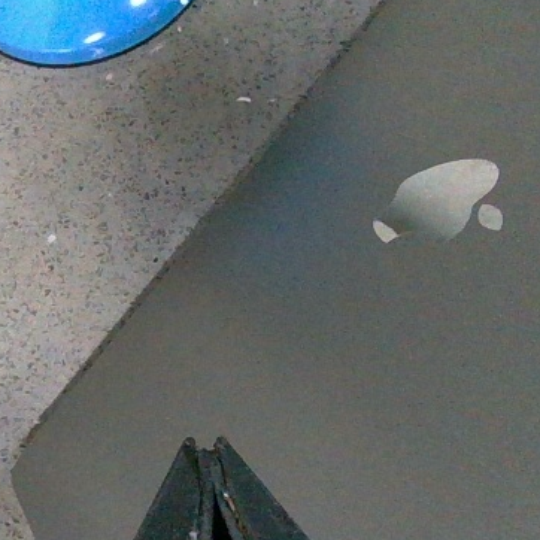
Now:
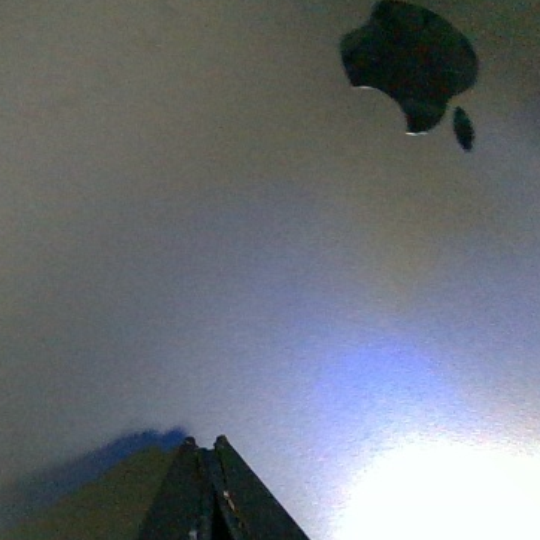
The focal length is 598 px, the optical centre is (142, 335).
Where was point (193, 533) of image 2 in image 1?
on the gripper
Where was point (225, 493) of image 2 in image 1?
on the gripper
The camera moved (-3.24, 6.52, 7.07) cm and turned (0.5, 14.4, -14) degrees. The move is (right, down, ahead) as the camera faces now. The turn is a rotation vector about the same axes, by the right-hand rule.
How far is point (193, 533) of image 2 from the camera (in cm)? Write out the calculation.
In image 1: it moves with the camera, so can't triangulate
Depth by eye ~ 7.4 cm
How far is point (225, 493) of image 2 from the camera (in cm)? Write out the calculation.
In image 1: it moves with the camera, so can't triangulate
Depth by eye ~ 8.3 cm
